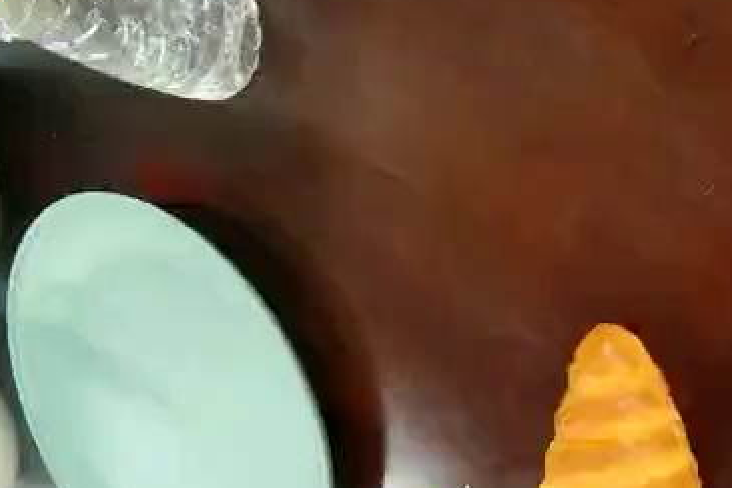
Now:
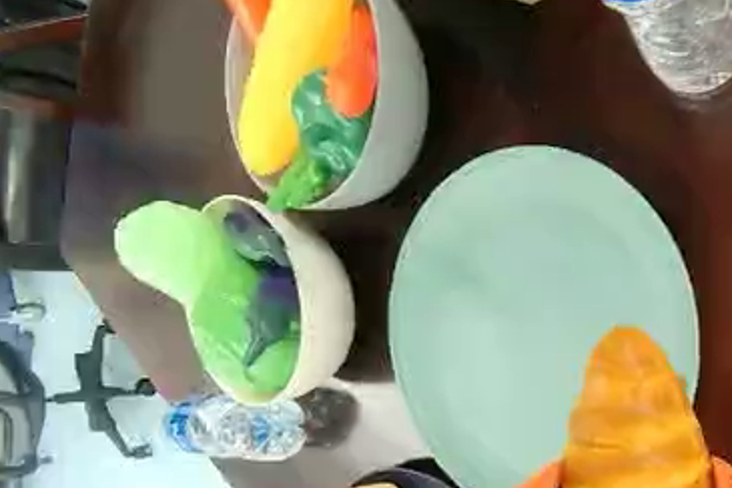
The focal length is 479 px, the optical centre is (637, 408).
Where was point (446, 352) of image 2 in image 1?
[99, 444]
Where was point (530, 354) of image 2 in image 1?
[179, 431]
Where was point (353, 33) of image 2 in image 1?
out of view
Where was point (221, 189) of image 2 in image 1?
out of view
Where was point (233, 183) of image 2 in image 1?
out of view
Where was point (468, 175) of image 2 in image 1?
[38, 236]
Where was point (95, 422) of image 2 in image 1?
out of view
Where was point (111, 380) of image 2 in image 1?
out of view
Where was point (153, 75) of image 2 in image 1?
out of view
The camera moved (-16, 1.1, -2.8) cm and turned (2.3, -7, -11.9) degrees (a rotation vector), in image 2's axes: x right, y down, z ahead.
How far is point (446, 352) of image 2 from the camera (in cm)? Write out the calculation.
Match in image 1: (99, 444)
Lens distortion: too large to triangulate
Depth ≈ 36.3 cm
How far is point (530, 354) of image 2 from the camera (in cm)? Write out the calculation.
Match in image 1: (179, 431)
Lens distortion: too large to triangulate
Depth ≈ 33.8 cm
